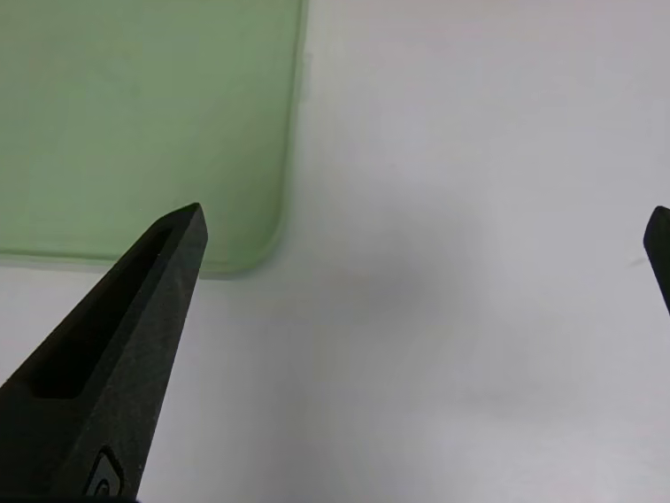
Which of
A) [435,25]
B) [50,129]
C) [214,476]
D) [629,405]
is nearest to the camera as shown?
[629,405]

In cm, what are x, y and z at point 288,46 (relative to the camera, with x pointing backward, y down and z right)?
(-35.9, -12.7, -2.8)

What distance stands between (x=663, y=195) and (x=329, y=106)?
19.9cm

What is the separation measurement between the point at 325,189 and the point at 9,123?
21.0cm

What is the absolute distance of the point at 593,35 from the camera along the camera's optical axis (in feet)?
1.09

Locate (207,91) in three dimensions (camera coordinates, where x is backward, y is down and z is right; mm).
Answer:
(-362, -99, -78)

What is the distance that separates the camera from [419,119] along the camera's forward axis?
33.9cm

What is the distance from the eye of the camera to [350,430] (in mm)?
311

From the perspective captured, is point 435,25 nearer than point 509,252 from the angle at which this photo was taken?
No

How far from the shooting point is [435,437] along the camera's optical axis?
0.994 feet

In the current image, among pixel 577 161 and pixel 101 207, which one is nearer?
pixel 577 161

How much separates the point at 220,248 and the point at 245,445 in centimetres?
11.2

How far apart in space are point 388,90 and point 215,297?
0.16 meters

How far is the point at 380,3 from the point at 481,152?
0.386ft

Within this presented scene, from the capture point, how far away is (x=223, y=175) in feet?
1.15

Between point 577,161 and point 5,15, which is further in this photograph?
point 5,15

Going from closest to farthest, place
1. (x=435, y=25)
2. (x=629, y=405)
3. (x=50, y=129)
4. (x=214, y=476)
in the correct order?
1. (x=629, y=405)
2. (x=214, y=476)
3. (x=435, y=25)
4. (x=50, y=129)

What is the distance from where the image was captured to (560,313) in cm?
30.5

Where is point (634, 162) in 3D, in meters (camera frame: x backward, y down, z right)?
(-0.315, -0.051, 0.170)

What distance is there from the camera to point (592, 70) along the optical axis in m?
0.33

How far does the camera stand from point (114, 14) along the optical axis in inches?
15.02

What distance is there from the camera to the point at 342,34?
14.10 inches

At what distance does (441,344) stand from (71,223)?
0.23 meters
